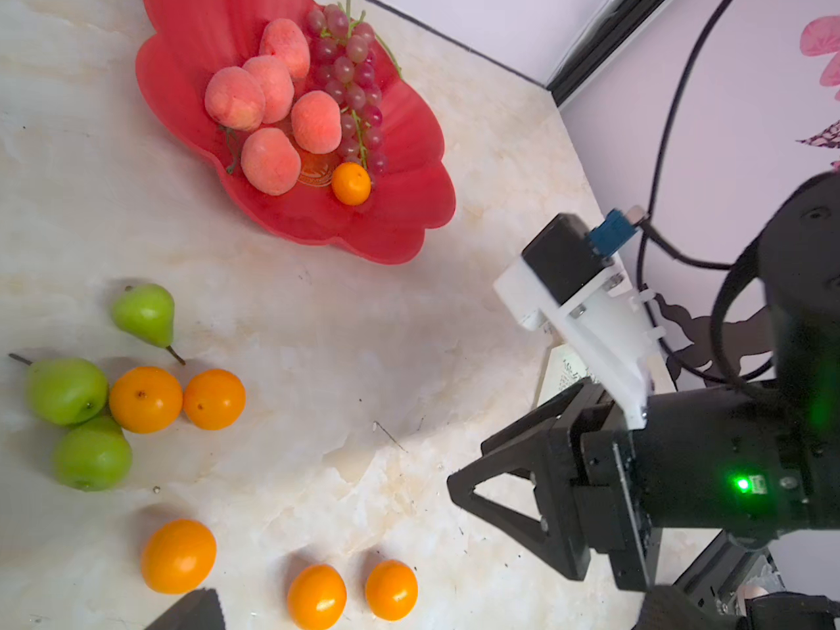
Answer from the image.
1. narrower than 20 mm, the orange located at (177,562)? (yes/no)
No
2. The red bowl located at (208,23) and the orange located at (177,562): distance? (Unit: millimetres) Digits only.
349
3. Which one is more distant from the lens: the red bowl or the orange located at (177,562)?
red bowl
